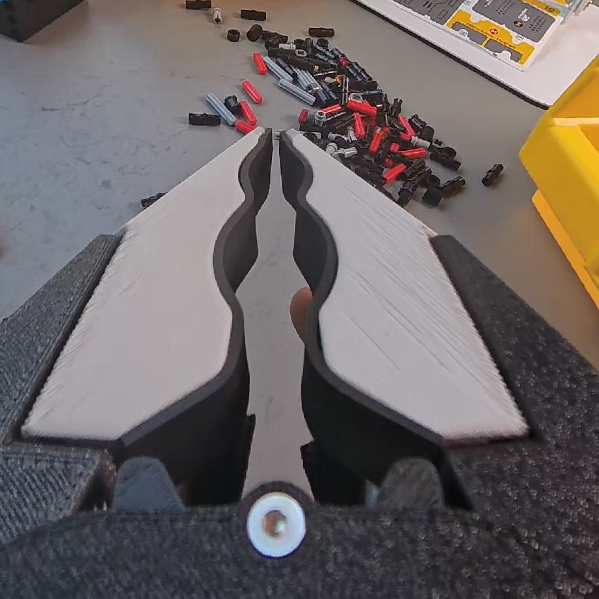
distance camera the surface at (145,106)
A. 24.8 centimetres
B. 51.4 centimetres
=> A. 24.8 centimetres
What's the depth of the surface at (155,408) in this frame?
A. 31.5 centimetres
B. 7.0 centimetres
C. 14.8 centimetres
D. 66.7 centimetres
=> B. 7.0 centimetres
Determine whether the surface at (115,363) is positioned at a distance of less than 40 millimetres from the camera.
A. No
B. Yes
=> A. No
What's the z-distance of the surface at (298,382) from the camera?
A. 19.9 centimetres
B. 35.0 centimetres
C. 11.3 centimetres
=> A. 19.9 centimetres
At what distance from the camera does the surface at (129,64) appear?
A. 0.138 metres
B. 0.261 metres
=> B. 0.261 metres
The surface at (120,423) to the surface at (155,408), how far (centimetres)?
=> 0.4 centimetres
